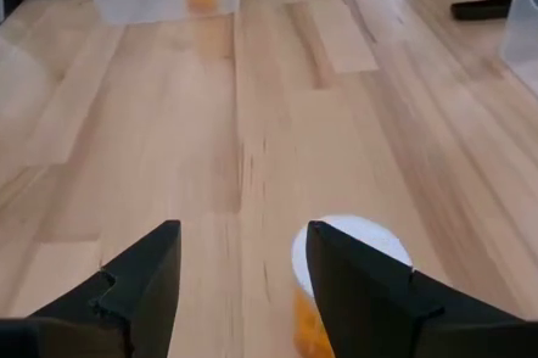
If the white cap at (358, 227) gets towed away from the middle of the image, which side goes first, left or right?
right

Which sideways direction, left or right, would bring the gripper nearer to the white cap at (358, 227) as the camera sees it?
right

